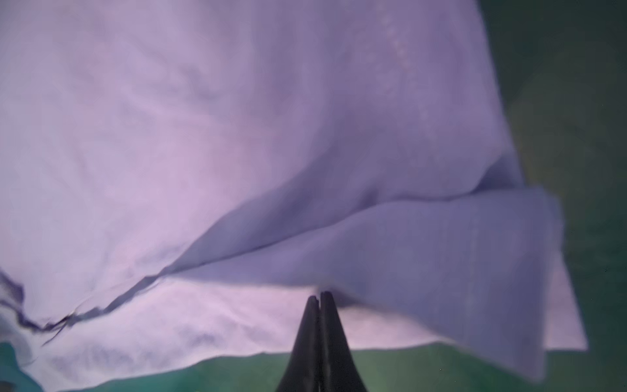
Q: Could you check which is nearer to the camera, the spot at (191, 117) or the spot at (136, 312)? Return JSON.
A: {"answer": "spot at (191, 117)"}
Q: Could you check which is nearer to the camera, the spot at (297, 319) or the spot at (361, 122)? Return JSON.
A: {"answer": "spot at (361, 122)"}
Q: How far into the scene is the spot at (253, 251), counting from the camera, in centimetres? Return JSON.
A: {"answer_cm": 10.6}
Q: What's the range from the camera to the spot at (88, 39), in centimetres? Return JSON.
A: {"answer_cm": 8.5}
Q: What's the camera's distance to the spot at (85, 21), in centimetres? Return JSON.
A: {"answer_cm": 8.3}
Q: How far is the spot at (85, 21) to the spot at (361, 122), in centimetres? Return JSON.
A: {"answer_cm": 10.9}
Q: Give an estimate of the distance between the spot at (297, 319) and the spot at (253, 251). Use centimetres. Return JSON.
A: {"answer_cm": 4.1}
